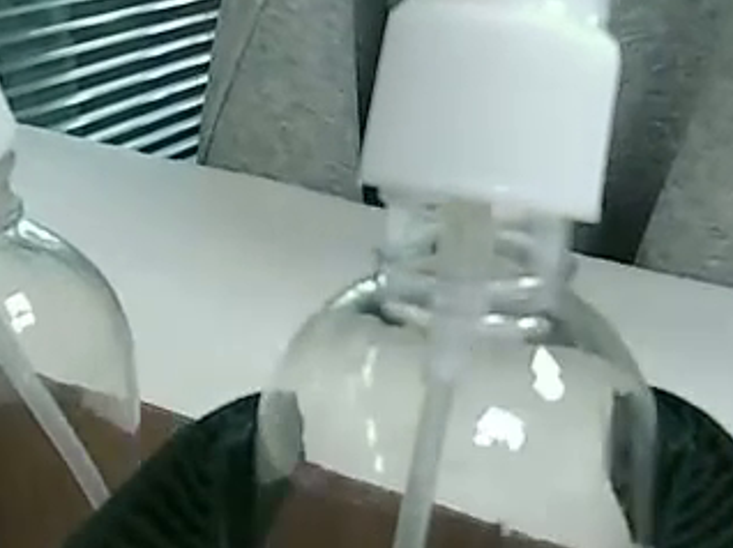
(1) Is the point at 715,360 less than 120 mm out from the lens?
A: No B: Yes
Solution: A
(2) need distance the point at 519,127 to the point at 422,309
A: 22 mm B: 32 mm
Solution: A
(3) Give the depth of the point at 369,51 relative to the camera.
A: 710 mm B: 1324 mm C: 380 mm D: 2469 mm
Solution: C
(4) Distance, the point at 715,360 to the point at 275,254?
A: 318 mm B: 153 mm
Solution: B
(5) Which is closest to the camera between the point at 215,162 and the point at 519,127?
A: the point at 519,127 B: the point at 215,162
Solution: A
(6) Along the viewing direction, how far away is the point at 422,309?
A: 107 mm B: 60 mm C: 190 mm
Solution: A
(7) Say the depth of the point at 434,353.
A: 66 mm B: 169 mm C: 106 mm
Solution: C
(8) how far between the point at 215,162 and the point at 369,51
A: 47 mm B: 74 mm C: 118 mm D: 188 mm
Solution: B
